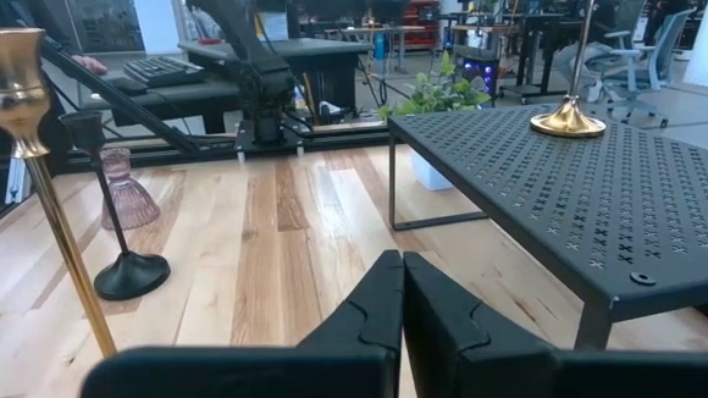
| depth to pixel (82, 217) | 20.8 inches |
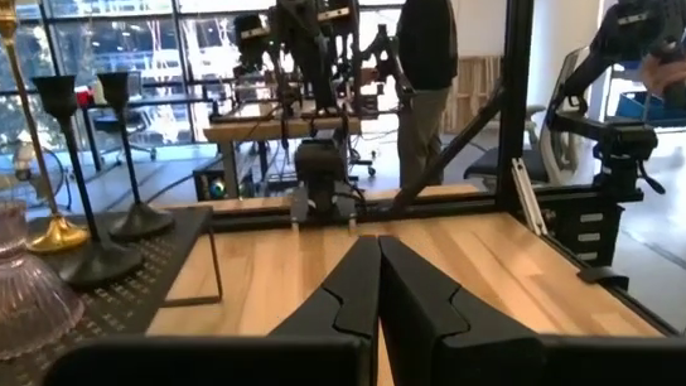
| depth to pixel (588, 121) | 34.6 inches |
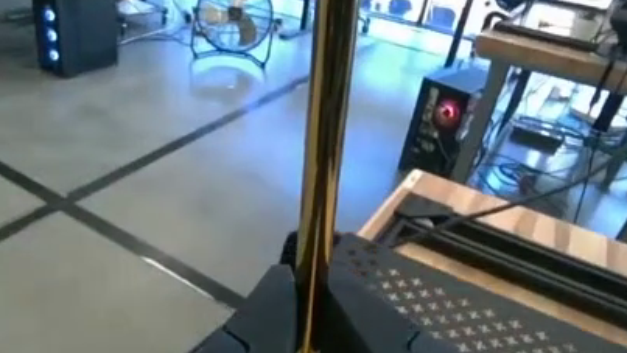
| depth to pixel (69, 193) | 81.1 inches |
